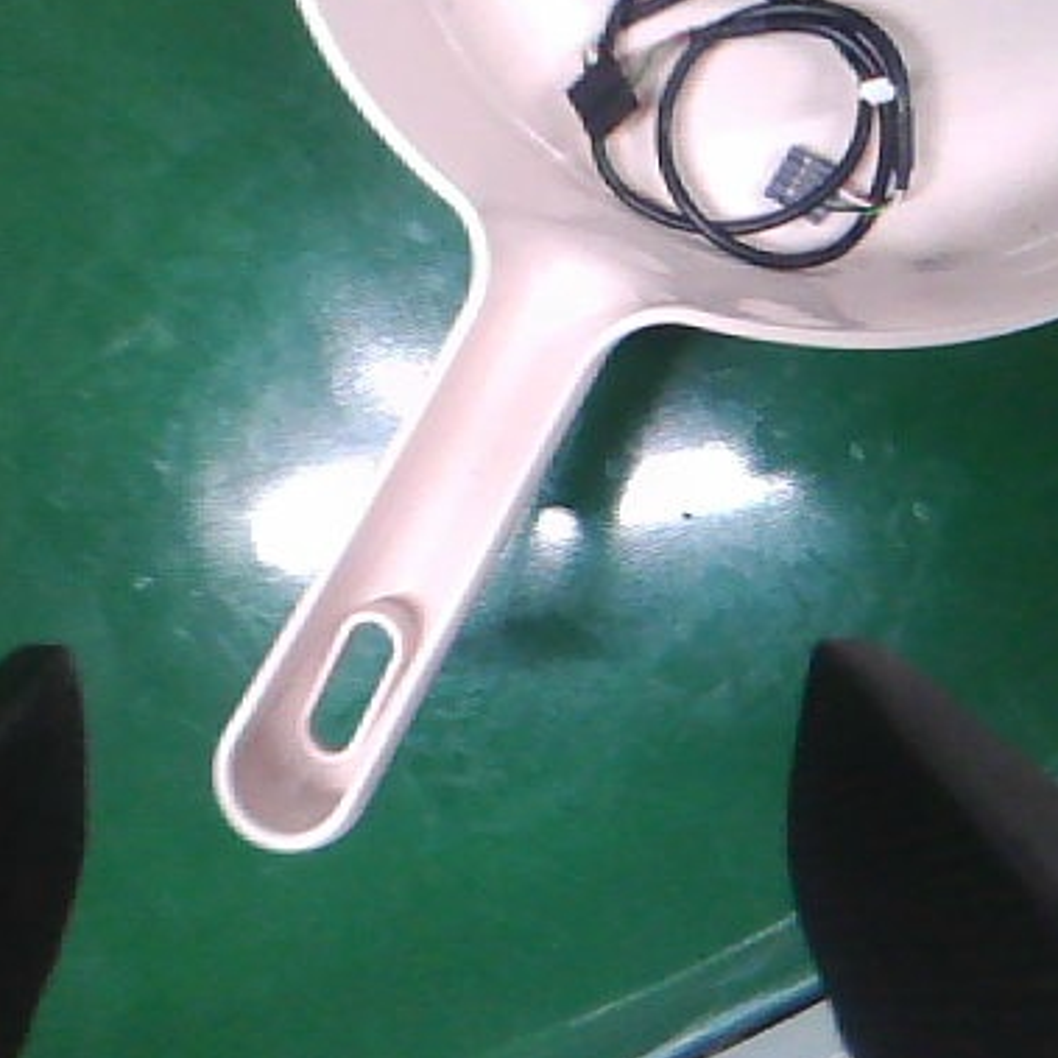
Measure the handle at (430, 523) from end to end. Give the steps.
Physical span ~ 13.2 cm
Edges: (253, 842), (580, 254)
Span in the image = sqrt((580 - 253)**2 + (842 - 254)**2) = 673 px
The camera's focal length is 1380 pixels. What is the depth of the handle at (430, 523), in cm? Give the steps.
Depth = focal length * physical span / span in the image = 1380 * 13.2 / 673 = 27.1 cm
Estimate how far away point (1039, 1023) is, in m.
0.077
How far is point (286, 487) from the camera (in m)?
0.361
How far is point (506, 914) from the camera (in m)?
0.351
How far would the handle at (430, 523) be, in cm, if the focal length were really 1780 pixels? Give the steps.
Depth = focal length * physical span / span in the image = 1780 * 13.2 / 673 = 34.9 cm
